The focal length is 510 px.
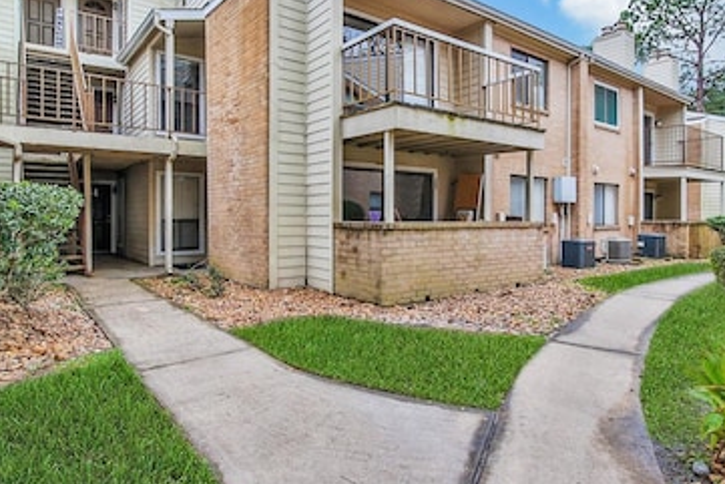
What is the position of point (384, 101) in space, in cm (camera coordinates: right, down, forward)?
(41, -251, 882)

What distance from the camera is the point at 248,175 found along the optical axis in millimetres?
9871

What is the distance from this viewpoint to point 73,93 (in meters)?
14.7

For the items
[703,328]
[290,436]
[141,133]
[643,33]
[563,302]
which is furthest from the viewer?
[643,33]

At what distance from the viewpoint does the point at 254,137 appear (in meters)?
9.62

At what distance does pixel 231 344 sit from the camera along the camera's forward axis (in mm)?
6042

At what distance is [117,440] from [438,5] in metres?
9.60

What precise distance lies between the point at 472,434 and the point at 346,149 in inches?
287

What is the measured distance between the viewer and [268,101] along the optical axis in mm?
9120

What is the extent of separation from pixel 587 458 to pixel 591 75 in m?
13.7

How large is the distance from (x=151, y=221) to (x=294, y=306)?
7.02 m

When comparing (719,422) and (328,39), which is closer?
(719,422)

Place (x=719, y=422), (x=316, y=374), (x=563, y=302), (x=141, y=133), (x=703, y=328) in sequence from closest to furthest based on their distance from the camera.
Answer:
(x=719, y=422), (x=316, y=374), (x=703, y=328), (x=563, y=302), (x=141, y=133)

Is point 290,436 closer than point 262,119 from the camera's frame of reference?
Yes

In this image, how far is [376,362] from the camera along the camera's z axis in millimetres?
5211

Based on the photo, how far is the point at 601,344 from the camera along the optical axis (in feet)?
19.3

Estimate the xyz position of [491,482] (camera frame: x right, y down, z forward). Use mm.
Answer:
(763, 1387, 3045)

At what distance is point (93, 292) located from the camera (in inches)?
378

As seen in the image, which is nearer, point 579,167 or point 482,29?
point 482,29

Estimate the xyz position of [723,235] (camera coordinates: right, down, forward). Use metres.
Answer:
(11.57, -0.20, 15.18)

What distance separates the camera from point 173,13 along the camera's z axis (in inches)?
461

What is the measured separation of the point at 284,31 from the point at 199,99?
519cm

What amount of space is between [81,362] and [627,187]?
15656 millimetres
